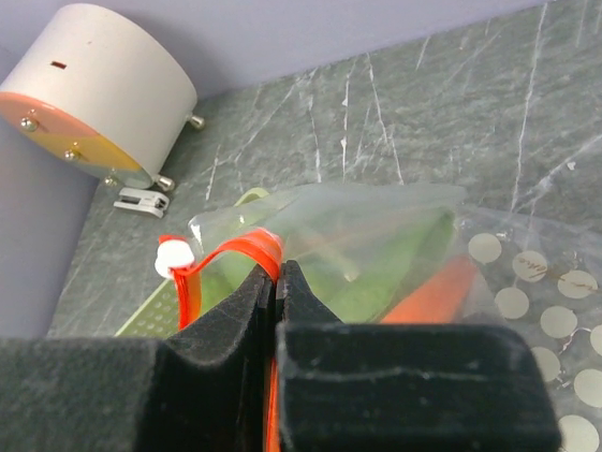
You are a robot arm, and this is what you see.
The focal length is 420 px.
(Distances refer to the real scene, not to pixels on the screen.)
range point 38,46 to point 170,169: 10.2 inches
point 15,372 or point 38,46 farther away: Point 38,46
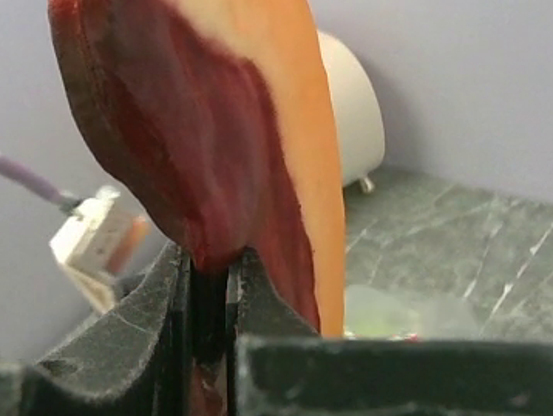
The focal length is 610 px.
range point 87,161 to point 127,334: 33.3 inches
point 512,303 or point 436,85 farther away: Point 436,85
